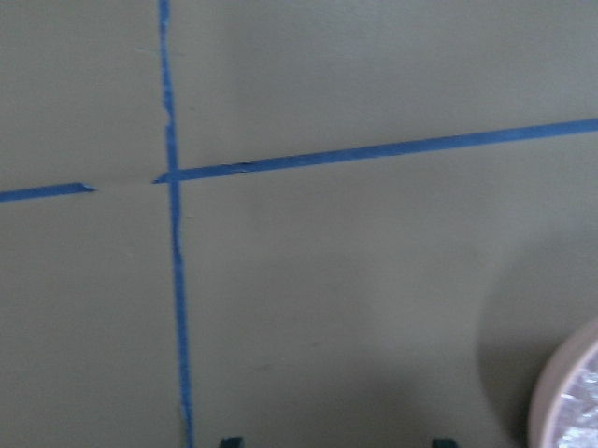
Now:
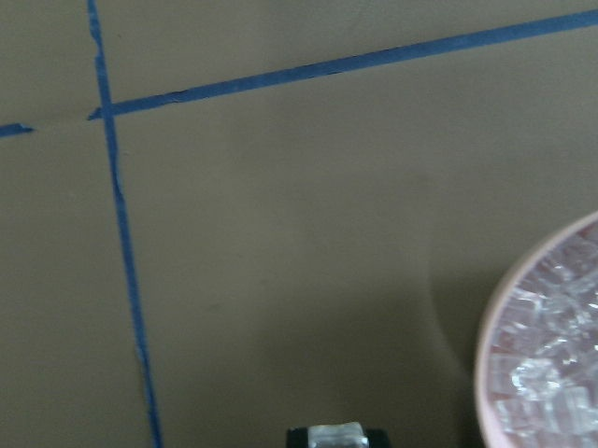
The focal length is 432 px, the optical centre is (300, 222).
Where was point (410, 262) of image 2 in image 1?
[460, 332]
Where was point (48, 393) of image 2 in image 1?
out of view
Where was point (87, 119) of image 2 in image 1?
[152, 182]
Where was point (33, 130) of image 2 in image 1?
[94, 190]
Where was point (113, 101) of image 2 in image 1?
[180, 167]
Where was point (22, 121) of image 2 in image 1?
[84, 181]
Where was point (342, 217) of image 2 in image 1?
[396, 287]
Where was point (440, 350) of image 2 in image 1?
[487, 416]
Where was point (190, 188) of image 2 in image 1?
[250, 252]
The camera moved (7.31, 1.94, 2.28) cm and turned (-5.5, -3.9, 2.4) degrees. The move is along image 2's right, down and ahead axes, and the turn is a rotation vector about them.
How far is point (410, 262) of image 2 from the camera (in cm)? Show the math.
Match in image 1: (460, 332)
Lens distortion: small
Corrected for the turn = (460, 332) rotated by (5.5, 3.9, -2.4) degrees = (495, 284)
Parallax in x = 495 - 410 = 85 px
Pixels from centre = 495 - 300 = 195 px
Depth = (focal length * move right - pixels from centre * move ahead) / parallax = (432 * 7.31 - 195 * 2.28) / 85 = (3157.92 - 444.6) / 85 = 2713.32 / 85 = 31.9 cm
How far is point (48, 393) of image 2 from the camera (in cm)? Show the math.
Match in image 1: out of view, so can't triangulate
Depth: about 39.1 cm
